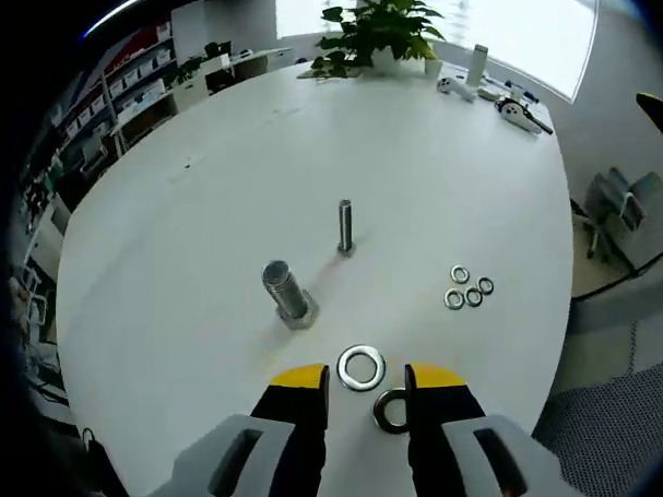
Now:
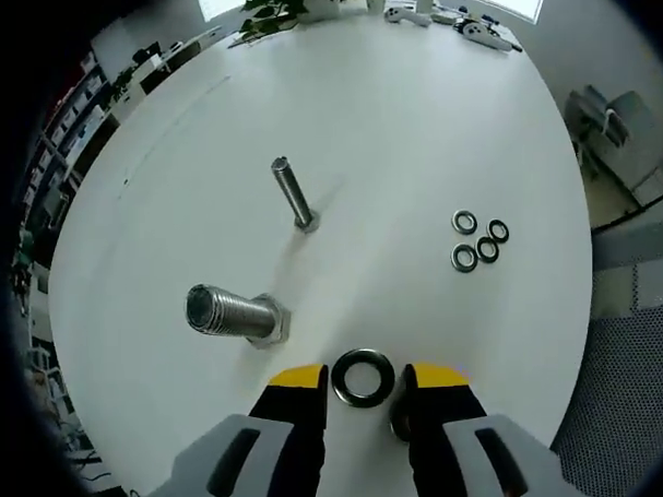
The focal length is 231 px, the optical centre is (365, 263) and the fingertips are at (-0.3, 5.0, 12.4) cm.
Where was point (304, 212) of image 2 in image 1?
[347, 241]
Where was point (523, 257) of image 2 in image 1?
[502, 308]
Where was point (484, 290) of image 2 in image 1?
[465, 326]
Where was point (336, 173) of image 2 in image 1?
[372, 215]
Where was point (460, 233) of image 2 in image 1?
[455, 281]
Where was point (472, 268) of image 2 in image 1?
[459, 308]
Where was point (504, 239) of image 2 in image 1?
[488, 292]
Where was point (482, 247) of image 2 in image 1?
[470, 295]
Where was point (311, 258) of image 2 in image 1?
[343, 277]
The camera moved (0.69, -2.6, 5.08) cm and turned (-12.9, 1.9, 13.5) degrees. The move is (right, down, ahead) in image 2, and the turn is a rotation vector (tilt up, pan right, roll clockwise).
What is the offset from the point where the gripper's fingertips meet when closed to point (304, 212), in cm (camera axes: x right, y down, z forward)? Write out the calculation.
In image 1: (347, 241)
Lens distortion: too large to triangulate
Depth ≈ 13.6 cm
Right of the camera ≈ -3.8 cm
Down from the camera ≈ -3.1 cm
From the fingertips = (right, down, depth) − fingertips = (-3.8, -3.1, 13.6) − (-0.3, 5.0, 12.4) = (-3.5, -8.1, 1.2) cm
Is that point where the fingertips would close? no
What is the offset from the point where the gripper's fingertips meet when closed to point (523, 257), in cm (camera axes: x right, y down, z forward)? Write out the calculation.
In image 1: (502, 308)
Lens distortion: too large to triangulate
Depth ≈ 14.3 cm
Right of the camera ≈ 11.8 cm
Down from the camera ≈ -0.5 cm
From the fingertips = (right, down, depth) − fingertips = (11.8, -0.5, 14.3) − (-0.3, 5.0, 12.4) = (12.1, -5.5, 1.9) cm
Is that point where the fingertips would close? no
